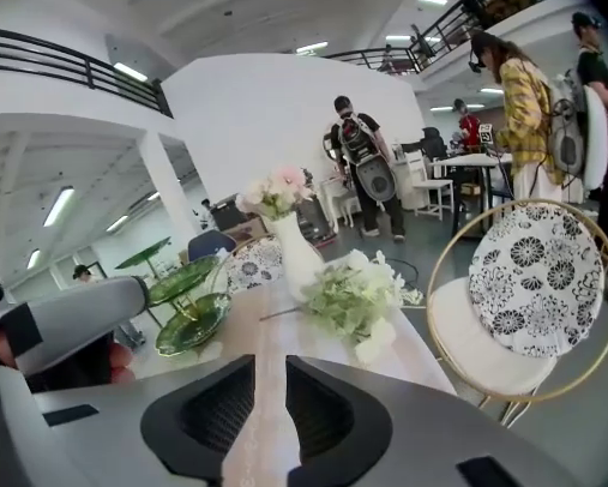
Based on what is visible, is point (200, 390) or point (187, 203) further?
point (187, 203)

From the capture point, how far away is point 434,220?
2.133 m

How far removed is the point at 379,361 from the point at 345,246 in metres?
2.033

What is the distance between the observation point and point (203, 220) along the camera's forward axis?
4532 millimetres

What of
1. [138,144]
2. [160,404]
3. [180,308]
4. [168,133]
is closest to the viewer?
[160,404]

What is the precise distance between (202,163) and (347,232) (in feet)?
8.280

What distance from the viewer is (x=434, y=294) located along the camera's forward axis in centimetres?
52.0

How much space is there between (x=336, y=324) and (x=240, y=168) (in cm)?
291.1

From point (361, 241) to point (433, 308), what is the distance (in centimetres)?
178.6

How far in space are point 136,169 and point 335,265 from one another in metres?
4.320

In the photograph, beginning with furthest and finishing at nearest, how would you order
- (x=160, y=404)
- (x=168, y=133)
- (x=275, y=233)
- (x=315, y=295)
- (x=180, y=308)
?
(x=168, y=133)
(x=180, y=308)
(x=275, y=233)
(x=315, y=295)
(x=160, y=404)

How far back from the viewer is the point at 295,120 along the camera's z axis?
2548mm

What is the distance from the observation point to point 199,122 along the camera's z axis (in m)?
2.397

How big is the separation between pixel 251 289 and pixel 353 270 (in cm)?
36.8

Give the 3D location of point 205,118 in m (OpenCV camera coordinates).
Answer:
(-1.472, -2.069, 2.385)

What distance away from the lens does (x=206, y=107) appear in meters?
2.330

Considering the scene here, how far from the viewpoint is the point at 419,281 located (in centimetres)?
131.0

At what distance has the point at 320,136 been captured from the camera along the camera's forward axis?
264.6 centimetres

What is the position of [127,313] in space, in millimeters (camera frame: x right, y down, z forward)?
(-92, 35, 64)

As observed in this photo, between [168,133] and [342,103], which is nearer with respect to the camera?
[342,103]

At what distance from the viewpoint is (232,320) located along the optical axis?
16.79 inches

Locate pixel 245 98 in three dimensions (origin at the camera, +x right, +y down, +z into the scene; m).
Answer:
(-0.807, -2.268, 2.370)
